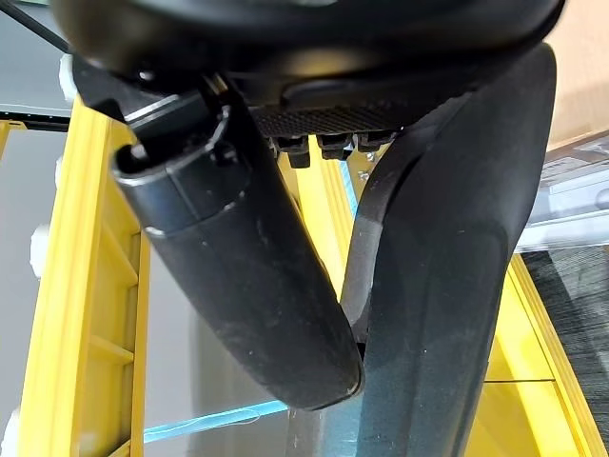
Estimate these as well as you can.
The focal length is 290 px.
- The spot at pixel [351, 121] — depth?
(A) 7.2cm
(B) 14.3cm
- A
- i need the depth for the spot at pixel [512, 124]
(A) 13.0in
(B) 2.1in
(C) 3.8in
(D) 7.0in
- C
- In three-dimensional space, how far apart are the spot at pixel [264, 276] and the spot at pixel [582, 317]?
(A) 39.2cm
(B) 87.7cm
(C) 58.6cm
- B
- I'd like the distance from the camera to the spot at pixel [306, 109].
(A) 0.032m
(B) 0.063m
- B
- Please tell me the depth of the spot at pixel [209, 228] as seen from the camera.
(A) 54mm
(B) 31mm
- A
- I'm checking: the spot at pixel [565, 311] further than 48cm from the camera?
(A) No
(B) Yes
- B
